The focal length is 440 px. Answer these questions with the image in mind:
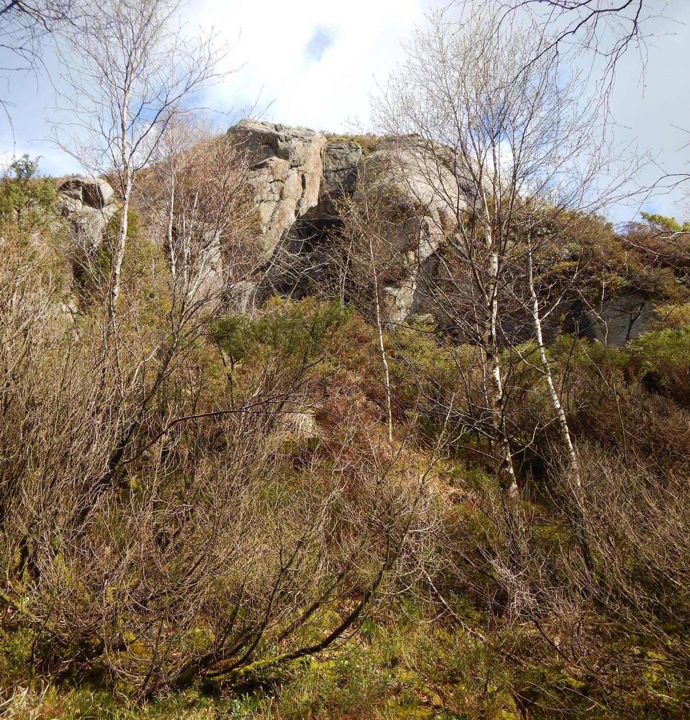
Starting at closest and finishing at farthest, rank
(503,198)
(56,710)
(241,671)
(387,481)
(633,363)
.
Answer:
(56,710) < (241,671) < (387,481) < (503,198) < (633,363)

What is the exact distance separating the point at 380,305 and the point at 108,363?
7762mm

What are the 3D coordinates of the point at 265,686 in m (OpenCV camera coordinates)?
(-0.76, 3.12, 4.17)

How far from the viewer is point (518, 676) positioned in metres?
4.36

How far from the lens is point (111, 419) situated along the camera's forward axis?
4.31 metres

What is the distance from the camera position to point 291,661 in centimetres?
428

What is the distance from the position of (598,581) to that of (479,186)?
4343mm

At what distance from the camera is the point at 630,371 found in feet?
32.1

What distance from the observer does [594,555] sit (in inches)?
178

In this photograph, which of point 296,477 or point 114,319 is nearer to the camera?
point 114,319

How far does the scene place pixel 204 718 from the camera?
3.60 m

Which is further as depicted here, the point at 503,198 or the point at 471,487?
the point at 471,487

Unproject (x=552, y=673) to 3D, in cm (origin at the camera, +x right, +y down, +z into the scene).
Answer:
(197, 299, 415)

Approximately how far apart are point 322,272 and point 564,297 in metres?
7.74

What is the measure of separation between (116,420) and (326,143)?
2159 cm

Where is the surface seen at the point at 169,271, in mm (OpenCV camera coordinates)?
(-2921, -1473, 7262)

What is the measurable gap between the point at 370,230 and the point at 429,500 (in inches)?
266

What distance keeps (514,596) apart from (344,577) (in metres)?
1.65

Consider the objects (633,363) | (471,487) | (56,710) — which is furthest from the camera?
(633,363)

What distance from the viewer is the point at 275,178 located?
1898 cm

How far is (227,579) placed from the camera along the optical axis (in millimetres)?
4164

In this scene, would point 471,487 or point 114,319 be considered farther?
point 471,487

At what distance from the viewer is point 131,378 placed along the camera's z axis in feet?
15.8
